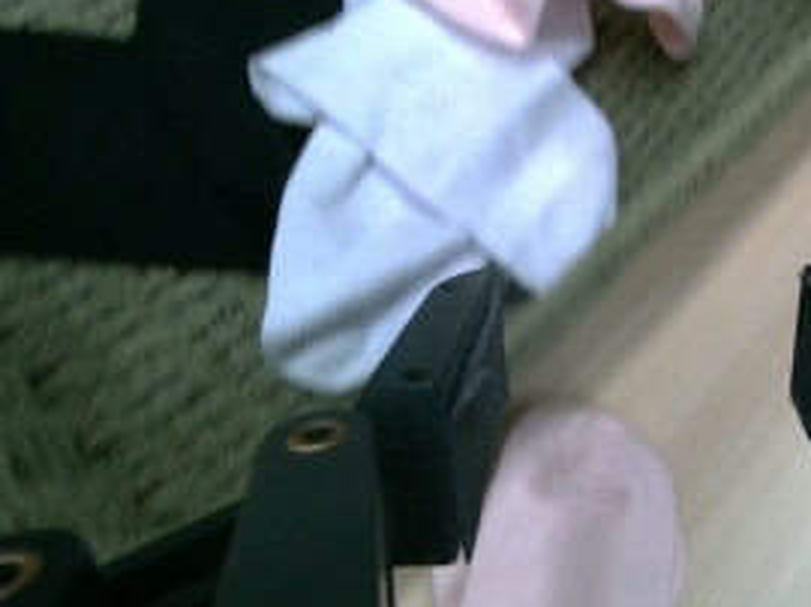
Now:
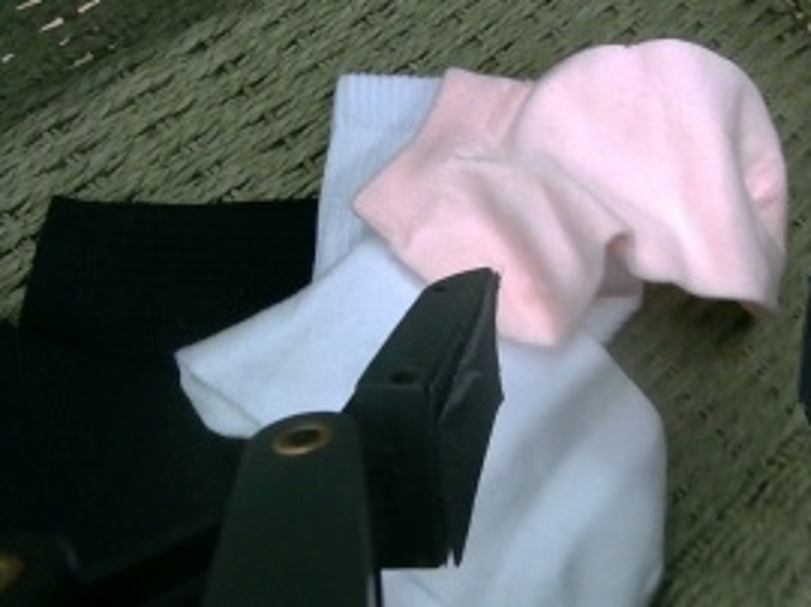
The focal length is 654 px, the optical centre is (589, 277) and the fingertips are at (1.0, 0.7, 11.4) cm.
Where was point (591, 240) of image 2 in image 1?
out of view
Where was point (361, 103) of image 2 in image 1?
out of view
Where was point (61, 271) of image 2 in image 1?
[159, 14]
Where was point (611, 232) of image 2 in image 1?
out of view
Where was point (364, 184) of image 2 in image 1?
out of view
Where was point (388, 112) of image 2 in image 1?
out of view
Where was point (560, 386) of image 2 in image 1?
[531, 91]
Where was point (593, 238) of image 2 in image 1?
out of view
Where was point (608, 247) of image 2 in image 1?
out of view
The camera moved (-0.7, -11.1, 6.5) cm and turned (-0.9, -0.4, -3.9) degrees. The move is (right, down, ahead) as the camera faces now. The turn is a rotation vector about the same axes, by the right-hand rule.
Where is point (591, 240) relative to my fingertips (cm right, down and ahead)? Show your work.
In image 1: out of view, so can't triangulate
Depth ≈ 16.0 cm
Right of the camera = (x - centre x) * depth / focal length = (591 - 589) * 16.0 / 654 = 0.0 cm
Down from the camera = (y - centre y) * depth / focal length = (240 - 277) * 16.0 / 654 = -0.9 cm
From the fingertips = (right, down, depth) - fingertips = (0.0, -0.9, 16.0) - (1.0, 0.7, 11.4) = (-1.0, -1.6, 4.6) cm
Between the fingers? no
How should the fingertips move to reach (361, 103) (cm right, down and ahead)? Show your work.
In image 1: out of view, so can't triangulate
Depth ≈ 20.6 cm
Right of the camera = (x - centre x) * depth / focal length = (361 - 589) * 20.6 / 654 = -7.2 cm
Down from the camera = (y - centre y) * depth / focal length = (103 - 277) * 20.6 / 654 = -5.5 cm
From the fingertips = (right, down, depth) - fingertips = (-7.2, -5.5, 20.6) - (1.0, 0.7, 11.4) = (-8.2, -6.2, 9.2) cm
Between the fingers? no
